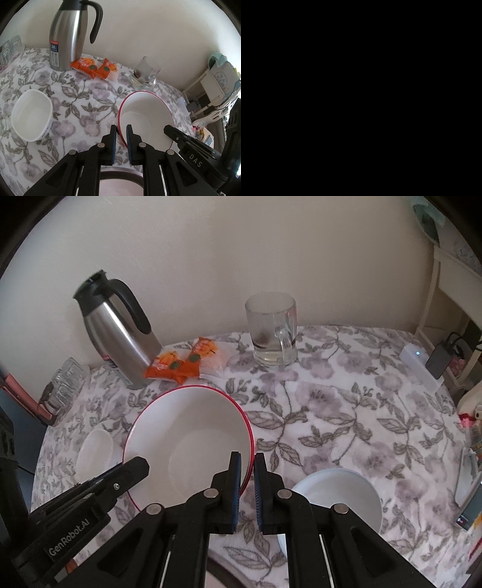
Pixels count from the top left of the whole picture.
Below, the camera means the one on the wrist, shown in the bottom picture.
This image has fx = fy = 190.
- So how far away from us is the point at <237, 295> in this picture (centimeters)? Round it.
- 36 cm, roughly.
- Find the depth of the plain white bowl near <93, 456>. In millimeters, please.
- 268 mm.
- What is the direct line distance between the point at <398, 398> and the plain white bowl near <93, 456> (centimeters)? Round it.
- The distance is about 58 cm.
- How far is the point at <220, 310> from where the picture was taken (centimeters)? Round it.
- Roughly 39 cm.
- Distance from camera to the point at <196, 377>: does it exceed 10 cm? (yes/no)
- yes
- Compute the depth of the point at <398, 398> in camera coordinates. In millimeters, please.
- I'd estimate 243 mm.
